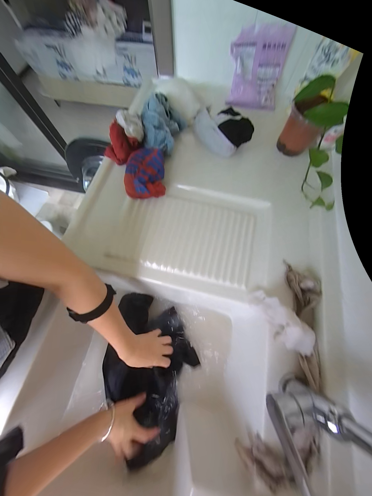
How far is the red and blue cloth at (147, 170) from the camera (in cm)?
43.4
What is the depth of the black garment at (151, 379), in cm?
44.4
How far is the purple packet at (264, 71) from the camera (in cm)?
55.8
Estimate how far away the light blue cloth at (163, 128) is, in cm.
47.5
